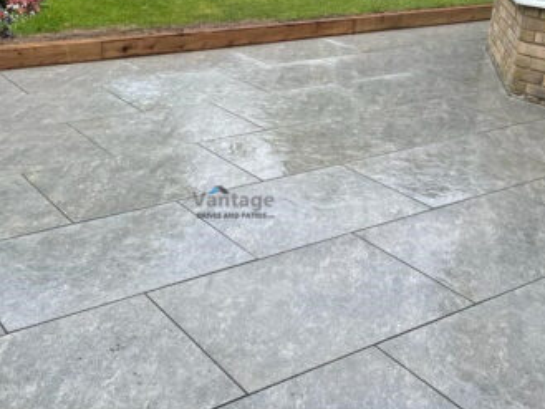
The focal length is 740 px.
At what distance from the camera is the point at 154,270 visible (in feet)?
9.37

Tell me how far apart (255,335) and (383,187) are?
153cm

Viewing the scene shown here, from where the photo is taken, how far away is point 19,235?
3.06 meters

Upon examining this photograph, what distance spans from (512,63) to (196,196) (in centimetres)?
314

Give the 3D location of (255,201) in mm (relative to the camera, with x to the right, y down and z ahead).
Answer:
(-82, -16, 3532)

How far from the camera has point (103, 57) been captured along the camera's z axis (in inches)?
233

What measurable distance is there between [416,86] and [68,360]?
13.4 ft

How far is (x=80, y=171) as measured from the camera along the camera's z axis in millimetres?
3756

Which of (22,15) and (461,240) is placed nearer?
(461,240)

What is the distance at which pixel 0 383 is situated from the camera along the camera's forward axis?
2.17 m

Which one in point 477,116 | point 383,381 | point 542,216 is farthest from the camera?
point 477,116

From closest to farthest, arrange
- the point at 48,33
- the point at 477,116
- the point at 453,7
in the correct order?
the point at 477,116 < the point at 48,33 < the point at 453,7

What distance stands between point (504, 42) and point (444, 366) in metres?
4.41

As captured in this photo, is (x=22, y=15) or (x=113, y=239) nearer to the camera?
(x=113, y=239)

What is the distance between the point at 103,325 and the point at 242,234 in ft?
2.91

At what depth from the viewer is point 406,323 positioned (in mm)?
2624

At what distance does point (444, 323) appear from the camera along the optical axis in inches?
104

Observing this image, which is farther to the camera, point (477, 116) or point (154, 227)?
point (477, 116)

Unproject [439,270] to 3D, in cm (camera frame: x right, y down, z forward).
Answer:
(67, 27, 300)

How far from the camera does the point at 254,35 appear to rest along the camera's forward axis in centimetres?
673

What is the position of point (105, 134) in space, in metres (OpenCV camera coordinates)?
(-0.99, -0.41, 4.29)

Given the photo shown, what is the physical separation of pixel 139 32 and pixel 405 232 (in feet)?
12.6

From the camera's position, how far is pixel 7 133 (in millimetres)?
4231
